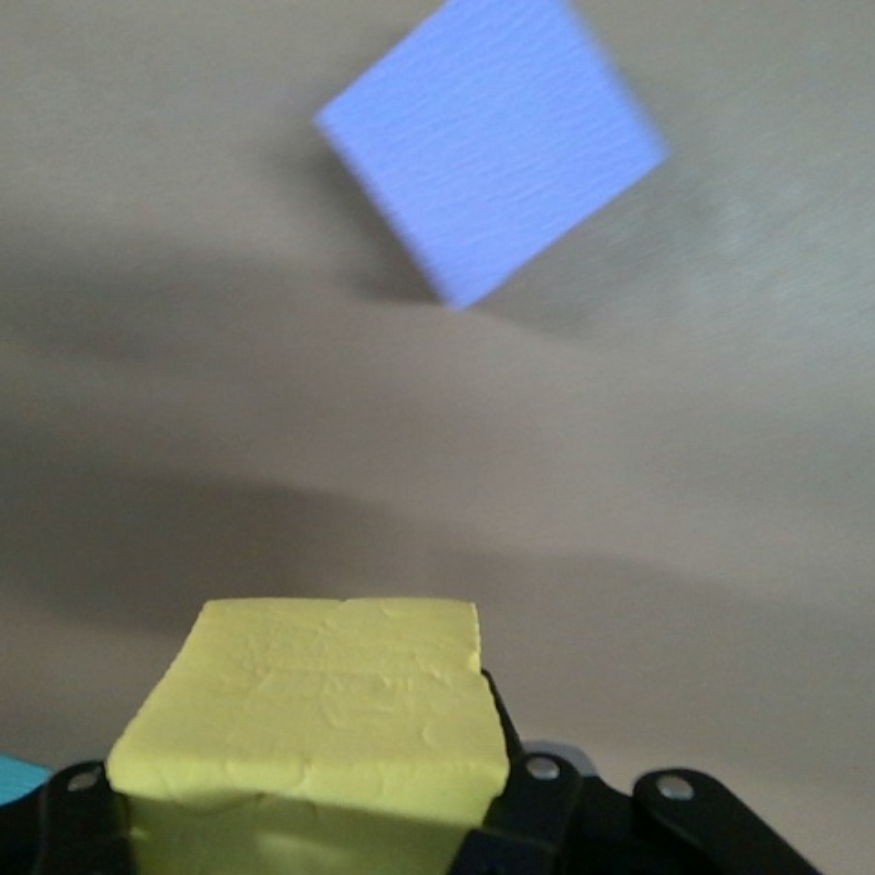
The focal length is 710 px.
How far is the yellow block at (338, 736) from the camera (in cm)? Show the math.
Actual size ≈ 6.0 cm
Edges: (123, 736), (502, 736)
Size in pixels = 502 - 123 = 379 px
Depth = focal length · actual size / size in pixels = 710 · 6.0 / 379 = 11.2 cm
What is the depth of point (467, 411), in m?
0.243
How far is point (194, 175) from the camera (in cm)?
23.3
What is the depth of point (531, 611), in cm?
25.8
